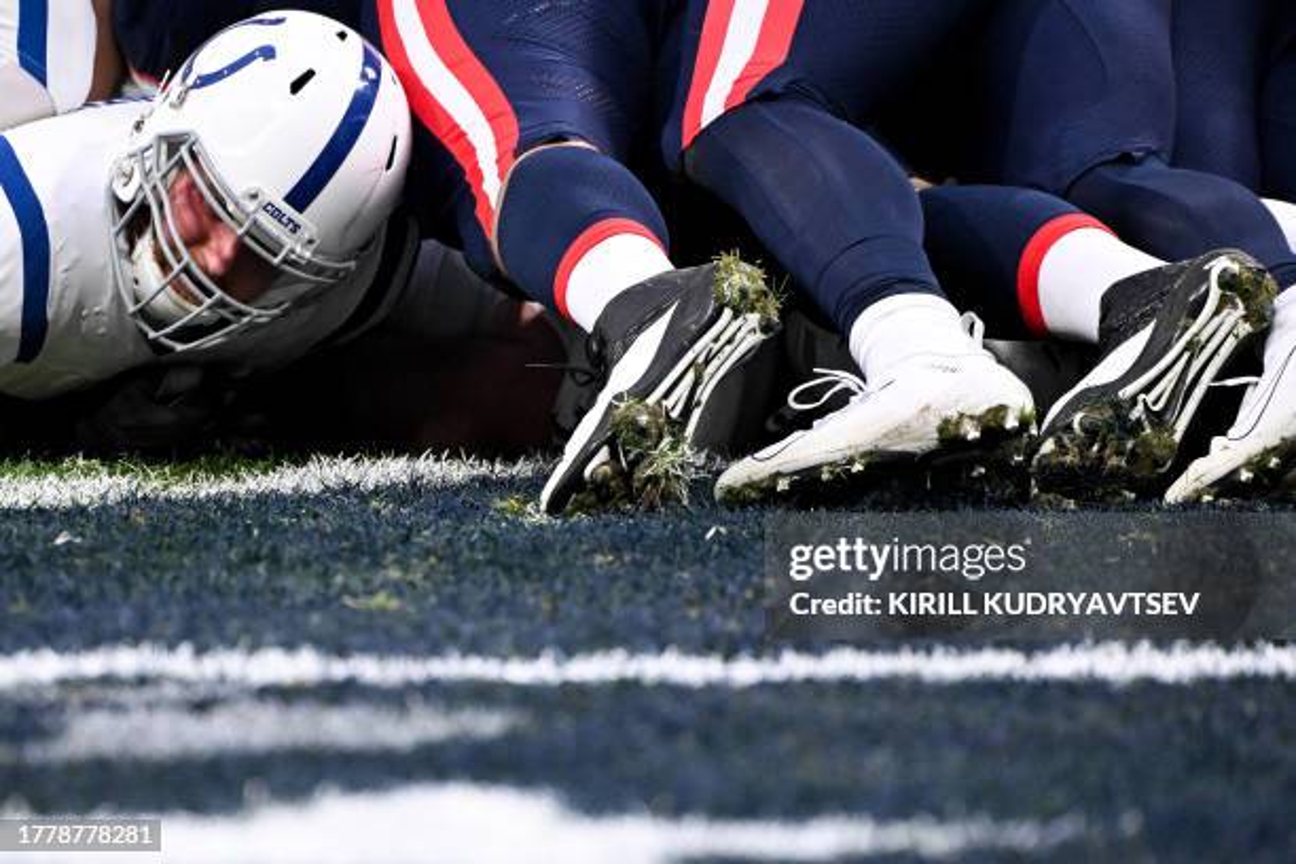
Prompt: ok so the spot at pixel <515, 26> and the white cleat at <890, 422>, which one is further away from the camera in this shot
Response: The farther one is the spot at pixel <515, 26>.

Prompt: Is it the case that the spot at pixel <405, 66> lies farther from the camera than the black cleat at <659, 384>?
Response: yes

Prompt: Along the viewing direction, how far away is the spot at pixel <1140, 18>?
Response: It's about 2.78m away.

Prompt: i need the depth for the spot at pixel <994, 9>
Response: Looks like 2.77m.

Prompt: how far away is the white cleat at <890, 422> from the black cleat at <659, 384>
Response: About 0.21m.

